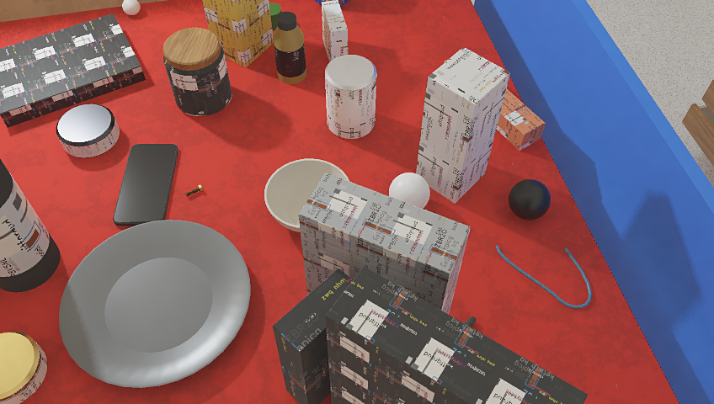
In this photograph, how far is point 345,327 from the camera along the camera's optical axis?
53.3 cm

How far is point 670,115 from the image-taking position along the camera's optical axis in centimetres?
216.3

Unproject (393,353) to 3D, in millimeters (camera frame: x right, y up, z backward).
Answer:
(28, -118, -519)

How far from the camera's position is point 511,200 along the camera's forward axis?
91.3cm

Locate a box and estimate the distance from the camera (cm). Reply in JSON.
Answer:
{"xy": [380, 241], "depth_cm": 65.6}

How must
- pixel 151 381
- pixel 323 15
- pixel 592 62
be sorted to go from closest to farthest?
pixel 151 381
pixel 592 62
pixel 323 15

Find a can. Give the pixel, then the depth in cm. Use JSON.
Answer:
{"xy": [87, 130], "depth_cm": 98.5}

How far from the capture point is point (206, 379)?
0.797 m

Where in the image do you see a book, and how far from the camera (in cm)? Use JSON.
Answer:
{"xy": [65, 69], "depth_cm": 106.9}

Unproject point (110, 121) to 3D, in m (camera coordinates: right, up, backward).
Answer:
(-0.366, 0.119, -0.996)

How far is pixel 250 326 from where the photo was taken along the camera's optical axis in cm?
83.8

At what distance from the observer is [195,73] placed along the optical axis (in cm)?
97.6

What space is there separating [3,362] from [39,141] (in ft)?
1.241

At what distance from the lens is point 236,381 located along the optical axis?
0.795 metres

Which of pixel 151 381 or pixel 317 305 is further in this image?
pixel 151 381

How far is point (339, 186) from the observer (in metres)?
0.696

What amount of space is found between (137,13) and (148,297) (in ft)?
1.913

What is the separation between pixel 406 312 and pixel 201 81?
58.6 centimetres

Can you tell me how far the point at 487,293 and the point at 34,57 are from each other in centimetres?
80.5

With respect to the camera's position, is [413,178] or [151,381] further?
[413,178]
